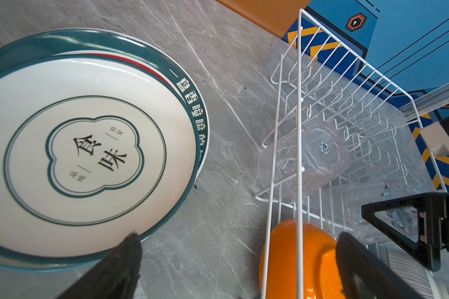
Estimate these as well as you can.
Relative to the gripper, the plate at pixel 67,110 is on the left.
Relative to the gripper, the orange bowl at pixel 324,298 is on the right.
The axial distance from the jaws to the orange bowl is four centimetres.
The distance from the camera to the plate at pixel 67,110 comes out to nineteen centimetres.
